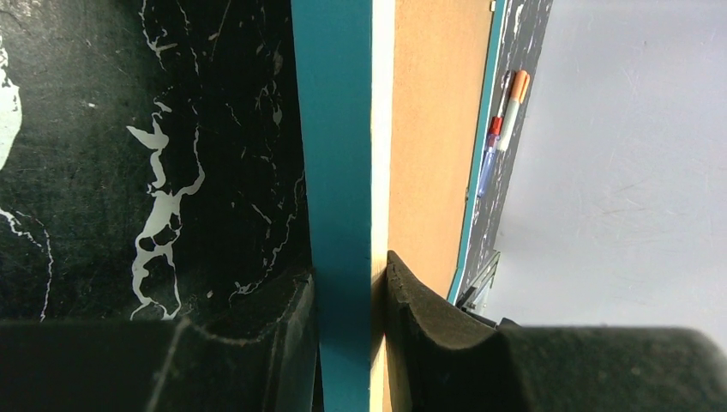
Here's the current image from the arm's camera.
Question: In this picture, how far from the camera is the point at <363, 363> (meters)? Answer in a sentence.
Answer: In this image, the depth of the point at <363, 363> is roughly 0.128m.

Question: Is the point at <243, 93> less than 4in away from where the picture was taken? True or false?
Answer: false

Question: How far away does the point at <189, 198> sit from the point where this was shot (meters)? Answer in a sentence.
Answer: The point at <189, 198> is at a depth of 0.136m.

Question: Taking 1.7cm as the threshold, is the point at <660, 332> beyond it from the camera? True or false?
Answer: true

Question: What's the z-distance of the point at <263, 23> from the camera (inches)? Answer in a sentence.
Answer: The camera sees the point at <263, 23> at a depth of 5.6in.

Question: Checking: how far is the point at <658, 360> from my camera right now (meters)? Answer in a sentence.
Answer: From the lens, the point at <658, 360> is about 0.031m away.

